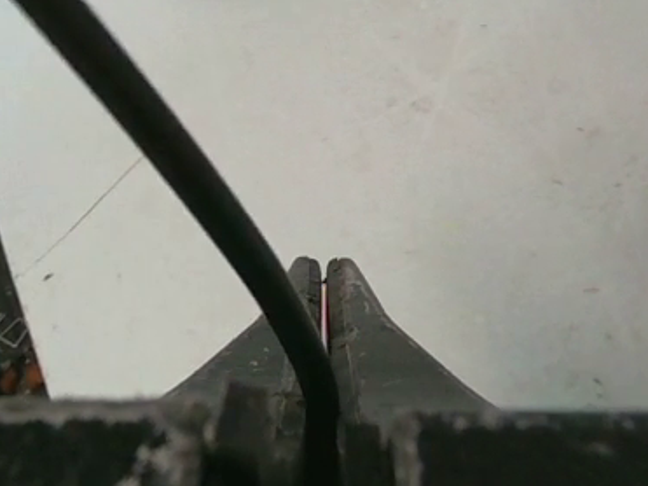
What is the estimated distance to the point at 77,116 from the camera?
282 millimetres

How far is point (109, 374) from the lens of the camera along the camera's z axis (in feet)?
0.79

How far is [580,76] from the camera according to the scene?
24.3cm

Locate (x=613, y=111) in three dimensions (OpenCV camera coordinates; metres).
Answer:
(0.092, -0.042, 0.236)

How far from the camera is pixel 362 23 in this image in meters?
0.27

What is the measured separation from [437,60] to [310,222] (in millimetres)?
73

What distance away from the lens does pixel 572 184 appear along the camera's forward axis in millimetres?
230

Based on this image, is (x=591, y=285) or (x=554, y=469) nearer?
(x=554, y=469)

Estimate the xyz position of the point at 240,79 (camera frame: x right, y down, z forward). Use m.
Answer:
(-0.031, -0.060, 0.271)

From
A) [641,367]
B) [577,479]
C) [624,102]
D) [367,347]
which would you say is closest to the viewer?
[577,479]

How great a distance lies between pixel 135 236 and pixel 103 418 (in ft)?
0.75

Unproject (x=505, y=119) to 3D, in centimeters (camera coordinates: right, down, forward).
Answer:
(5.9, -4.0, 24.3)

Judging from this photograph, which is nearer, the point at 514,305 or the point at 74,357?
the point at 514,305

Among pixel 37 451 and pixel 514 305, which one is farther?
pixel 514 305

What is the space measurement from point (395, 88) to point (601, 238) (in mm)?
85

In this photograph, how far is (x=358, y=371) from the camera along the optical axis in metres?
0.09

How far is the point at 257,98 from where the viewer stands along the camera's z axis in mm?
267

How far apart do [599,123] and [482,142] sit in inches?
1.45

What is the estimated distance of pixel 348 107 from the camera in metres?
0.26

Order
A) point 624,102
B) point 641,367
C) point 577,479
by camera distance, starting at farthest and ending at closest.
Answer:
point 624,102
point 641,367
point 577,479

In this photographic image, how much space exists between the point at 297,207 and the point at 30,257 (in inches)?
3.78

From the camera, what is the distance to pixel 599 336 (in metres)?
0.21

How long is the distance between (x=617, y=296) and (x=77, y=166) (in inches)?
7.39
